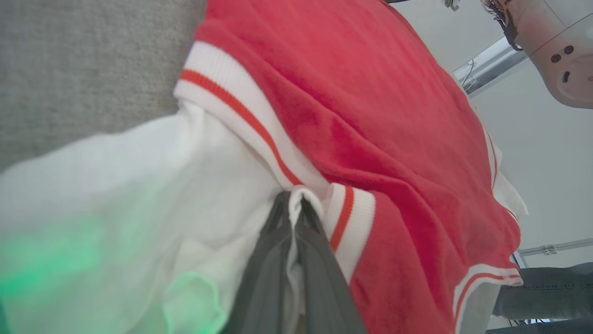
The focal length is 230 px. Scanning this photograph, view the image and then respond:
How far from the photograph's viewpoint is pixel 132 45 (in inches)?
2.46

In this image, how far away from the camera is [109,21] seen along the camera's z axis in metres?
0.060

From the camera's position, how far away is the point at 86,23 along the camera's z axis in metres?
0.057

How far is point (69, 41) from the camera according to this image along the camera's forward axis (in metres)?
0.053

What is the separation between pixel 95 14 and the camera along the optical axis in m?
0.059

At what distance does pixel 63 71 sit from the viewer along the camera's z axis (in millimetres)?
51

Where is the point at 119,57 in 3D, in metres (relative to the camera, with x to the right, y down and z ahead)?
(-0.048, -0.033, 0.060)

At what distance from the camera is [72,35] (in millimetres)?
54

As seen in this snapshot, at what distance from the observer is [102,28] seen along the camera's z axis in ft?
0.192

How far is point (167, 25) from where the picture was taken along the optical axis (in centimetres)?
7.2
